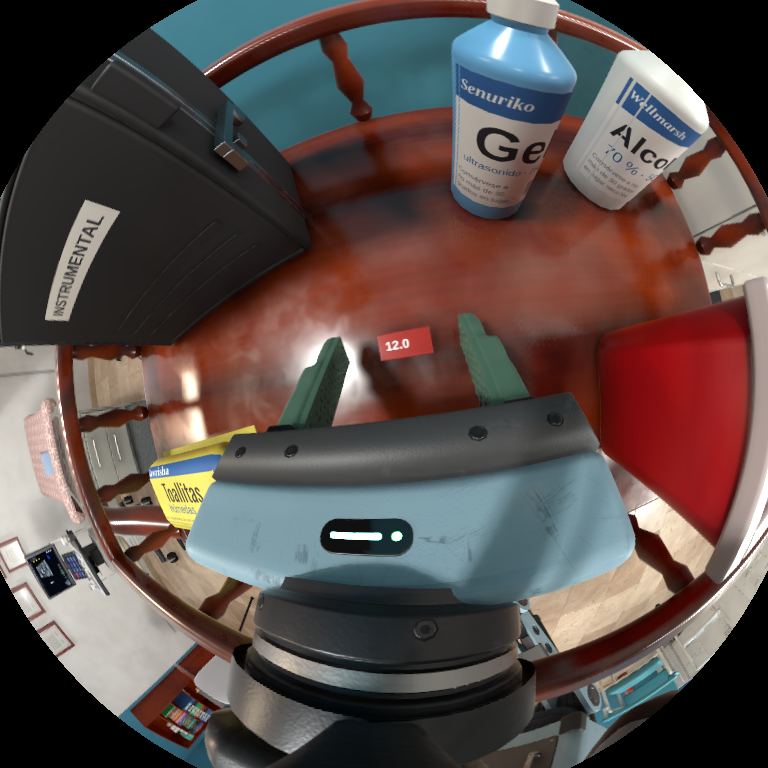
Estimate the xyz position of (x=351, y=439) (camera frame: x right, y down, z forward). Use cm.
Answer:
(-0.9, 1.5, 6.7)

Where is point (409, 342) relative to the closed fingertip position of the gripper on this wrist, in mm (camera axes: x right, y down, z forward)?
(7, -1, 17)

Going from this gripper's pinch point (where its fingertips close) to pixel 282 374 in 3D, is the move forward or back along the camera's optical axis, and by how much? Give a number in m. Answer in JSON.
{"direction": "forward", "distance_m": 0.042}

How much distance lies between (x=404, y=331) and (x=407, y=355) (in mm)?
16

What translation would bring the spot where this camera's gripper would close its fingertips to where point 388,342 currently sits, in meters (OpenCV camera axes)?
(-0.007, -0.001, 0.020)

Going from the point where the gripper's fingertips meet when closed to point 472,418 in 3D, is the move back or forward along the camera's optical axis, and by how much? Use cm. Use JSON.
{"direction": "back", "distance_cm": 8.8}

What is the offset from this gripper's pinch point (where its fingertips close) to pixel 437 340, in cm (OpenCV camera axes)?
(2.6, -0.2, 1.8)

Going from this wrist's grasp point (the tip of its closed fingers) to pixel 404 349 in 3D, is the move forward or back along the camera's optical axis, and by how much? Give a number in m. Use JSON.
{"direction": "forward", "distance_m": 0.018}

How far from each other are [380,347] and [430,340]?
0.110ft

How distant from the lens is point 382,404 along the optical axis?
178mm

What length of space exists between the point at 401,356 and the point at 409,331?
17mm

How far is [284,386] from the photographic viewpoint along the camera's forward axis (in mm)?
193

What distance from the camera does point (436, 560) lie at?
0.123 feet

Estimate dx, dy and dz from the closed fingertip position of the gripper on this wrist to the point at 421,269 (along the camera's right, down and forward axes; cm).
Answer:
(1.6, -5.3, 1.5)

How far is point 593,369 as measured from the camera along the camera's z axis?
14.6 centimetres

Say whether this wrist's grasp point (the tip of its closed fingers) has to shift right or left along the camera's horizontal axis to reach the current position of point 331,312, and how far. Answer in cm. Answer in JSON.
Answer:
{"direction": "left", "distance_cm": 4.8}

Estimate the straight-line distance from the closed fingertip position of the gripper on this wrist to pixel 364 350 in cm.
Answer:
3.7

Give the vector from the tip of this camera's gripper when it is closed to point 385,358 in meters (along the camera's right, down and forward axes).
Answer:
(-0.009, 0.010, 0.021)

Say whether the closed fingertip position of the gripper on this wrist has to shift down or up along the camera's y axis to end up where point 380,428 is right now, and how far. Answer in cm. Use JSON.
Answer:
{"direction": "down", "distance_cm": 3.8}

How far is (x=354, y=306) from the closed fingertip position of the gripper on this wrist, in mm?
50
